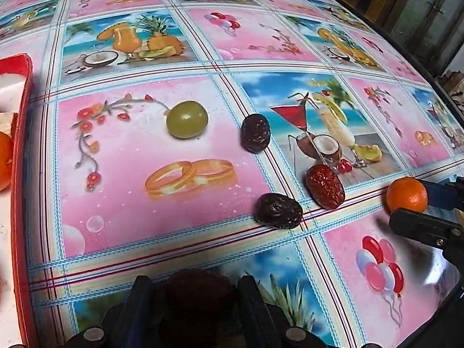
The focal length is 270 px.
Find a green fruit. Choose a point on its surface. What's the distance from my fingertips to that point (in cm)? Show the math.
Where the fingertips would meet: pixel (193, 283), depth ≈ 13.1 cm
Green fruit: pixel (187, 119), depth ≈ 15.7 cm
Ahead = object depth - fingertip depth = 15.7 - 13.1 = 2.6 cm
Right of the fingertips ≈ -0.4 cm
Down from the fingertips ≈ -9.2 cm
Distance = sqrt(ahead^2 + right^2 + down^2) = sqrt(2.6^2 + (-0.4)^2 + (-9.2)^2) = 9.6 cm
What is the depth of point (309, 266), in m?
0.14
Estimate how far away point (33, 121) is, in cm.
16.7
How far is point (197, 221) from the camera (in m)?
0.15
